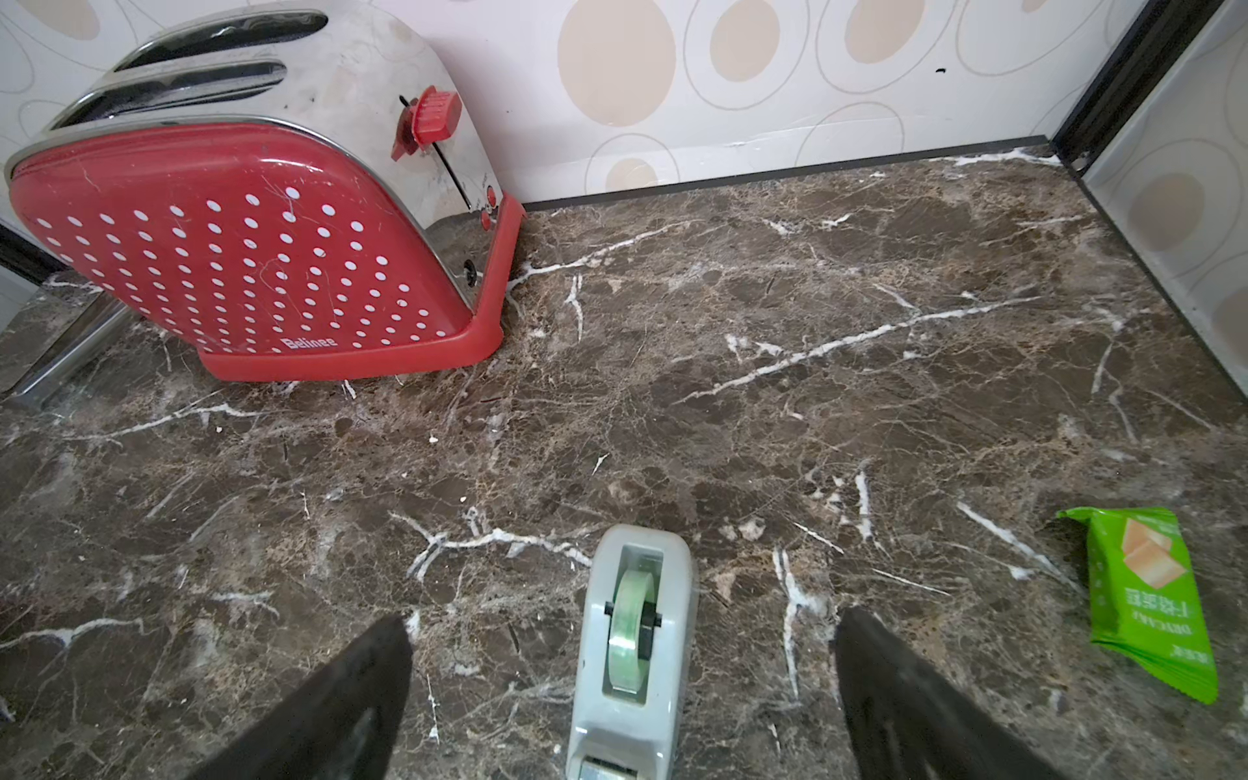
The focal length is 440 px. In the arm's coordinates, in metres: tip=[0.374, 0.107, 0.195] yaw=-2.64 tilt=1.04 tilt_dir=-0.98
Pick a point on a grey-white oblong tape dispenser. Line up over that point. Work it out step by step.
Grey-white oblong tape dispenser: at (632, 648)
Going straight down, the gripper lands at: (669, 664)
Gap right in the picture ≈ -0.016 m
Gap up in the picture ≈ 0.006 m
Picture right, in the arm's axes = (cos(yaw), sin(yaw)) = (cos(-2.64), sin(-2.64)) = (-0.877, -0.481)
Picture up, in the arm's axes = (-sin(yaw), cos(yaw)) = (0.481, -0.877)
Move = gap right × picture right + gap up × picture up = -0.016 × (-0.877, -0.481) + 0.006 × (0.481, -0.877) = (0.017, 0.002) m
Target = tip + move = (0.374, 0.107) + (0.017, 0.002) = (0.391, 0.109) m
Distance to move = √(0.017² + 0.002²) = 0.017 m
Lined up before the move (within 0.02 m)? 0.017 < 0.02, so yes
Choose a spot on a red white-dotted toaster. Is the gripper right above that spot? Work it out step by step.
Red white-dotted toaster: at (257, 257)
Going straight down, the gripper lands at: (669, 664)
Gap right in the picture ≈ -0.238 m
Gap up in the picture ≈ 0.199 m
Picture right, in the arm's axes = (cos(yaw), sin(yaw)) = (cos(-2.64), sin(-2.64)) = (-0.877, -0.481)
Picture up, in the arm's axes = (-sin(yaw), cos(yaw)) = (0.481, -0.877)
Move = gap right × picture right + gap up × picture up = -0.238 × (-0.877, -0.481) + 0.199 × (0.481, -0.877) = (0.304, -0.060) m
Target = tip + move = (0.374, 0.107) + (0.304, -0.060) = (0.678, 0.047) m
Distance to move = √(0.304² + (-0.060)²) = 0.310 m
Lined up (within 0.02 m)? 0.310 ≥ 0.02, so no
